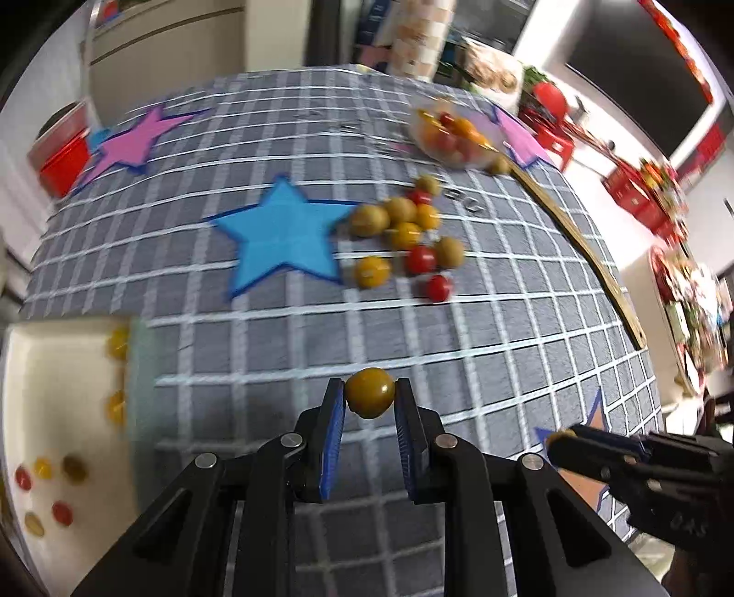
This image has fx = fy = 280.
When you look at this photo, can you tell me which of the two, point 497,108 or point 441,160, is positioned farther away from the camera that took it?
My answer is point 497,108.
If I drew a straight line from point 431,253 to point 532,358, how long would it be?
Around 12.2 centimeters.
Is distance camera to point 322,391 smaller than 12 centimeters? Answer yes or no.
No
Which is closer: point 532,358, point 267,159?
Closer: point 532,358
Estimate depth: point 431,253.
Close to 20.9 centimeters.
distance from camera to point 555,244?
About 27.0 centimeters.
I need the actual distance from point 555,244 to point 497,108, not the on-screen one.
It comes to 35.5 centimeters.
